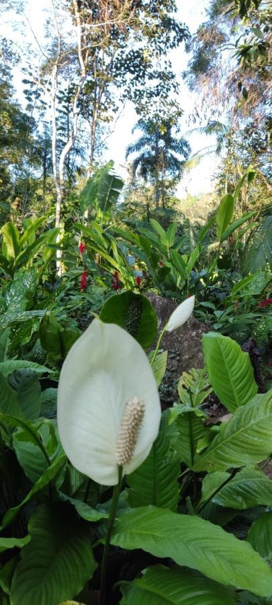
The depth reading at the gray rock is 87 inches.
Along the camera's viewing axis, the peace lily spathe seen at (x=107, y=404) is 23 inches out.
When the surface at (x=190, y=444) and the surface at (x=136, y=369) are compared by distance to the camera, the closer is the surface at (x=136, y=369).
